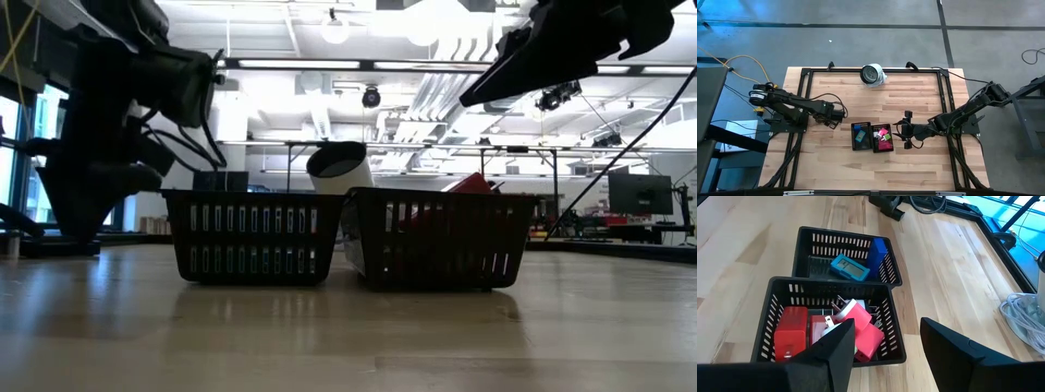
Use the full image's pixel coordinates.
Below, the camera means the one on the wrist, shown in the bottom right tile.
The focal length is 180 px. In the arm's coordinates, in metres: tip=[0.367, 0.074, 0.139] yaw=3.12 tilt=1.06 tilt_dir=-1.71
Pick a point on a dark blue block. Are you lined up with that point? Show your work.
Dark blue block: at (877, 255)
Going straight down, the gripper lands at: (865, 368)
Offset right in the picture ≈ 0.011 m
Offset up in the picture ≈ 0.172 m
Picture right, in the arm's axes = (cos(yaw), sin(yaw)) = (cos(3.12), sin(3.12)) = (-1.000, 0.022)
Picture up, in the arm's axes = (-sin(yaw), cos(yaw)) = (-0.022, -1.000)
Move = offset right · picture right + offset up · picture up = 0.011 · (-1.000, 0.022) + 0.172 · (-0.022, -1.000) = (-0.015, -0.172) m
Goal = tip + move = (0.367, 0.074) + (-0.015, -0.172) = (0.352, -0.098) m
Length of the move = √((-0.015)² + (-0.172)²) = 0.173 m
Lined up (within 0.02 m)? 0.173 ≥ 0.02, so no
